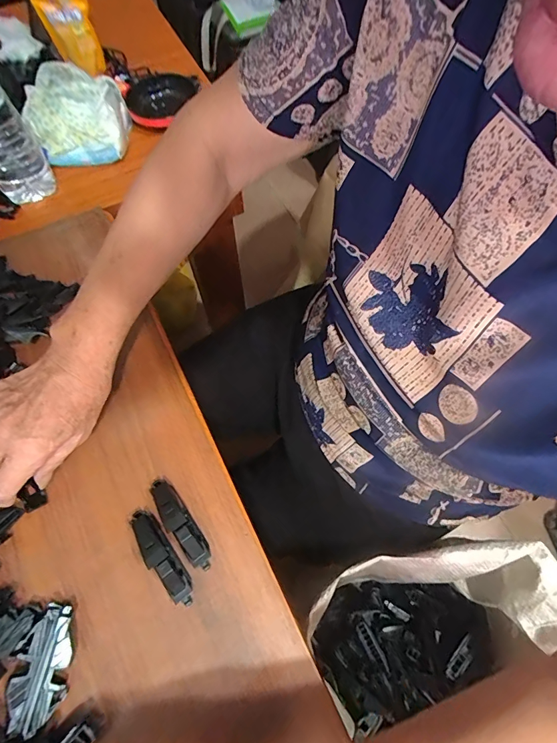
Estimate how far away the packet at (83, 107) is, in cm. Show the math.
Endpoints: (22, 115), (129, 115)
True size: about 13.6 cm
Apparent size = 129 - 22 = 107 px
Focal length: about 380 px
Distance from the camera = focal length * true size / apparent size = 380 * 13.6 / 107 = 48.3 cm
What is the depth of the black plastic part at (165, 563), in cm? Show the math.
Endpoints: (134, 513), (188, 605)
True size: about 8.6 cm
Apparent size = sqrt((188 - 134)^2 + (605 - 513)^2) = 107 px
Distance from the camera = focal length * true size / apparent size = 380 * 8.6 / 107 = 30.5 cm
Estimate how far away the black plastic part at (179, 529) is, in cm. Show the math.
Endpoints: (154, 482), (207, 568)
True size: about 8.4 cm
Apparent size = sqrt((207 - 154)^2 + (568 - 482)^2) = 101 px
Distance from the camera = focal length * true size / apparent size = 380 * 8.4 / 101 = 31.6 cm
